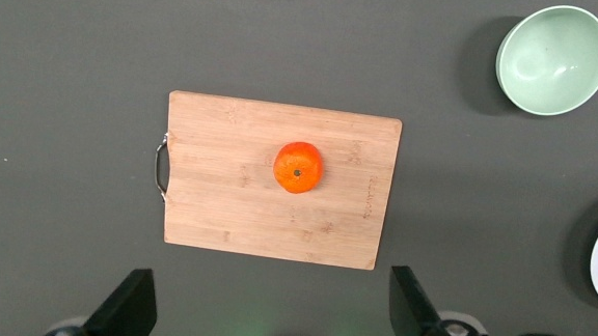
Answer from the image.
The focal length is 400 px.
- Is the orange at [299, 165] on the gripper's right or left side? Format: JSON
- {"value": "right"}
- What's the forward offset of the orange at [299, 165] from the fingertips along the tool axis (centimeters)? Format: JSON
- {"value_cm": 36.1}
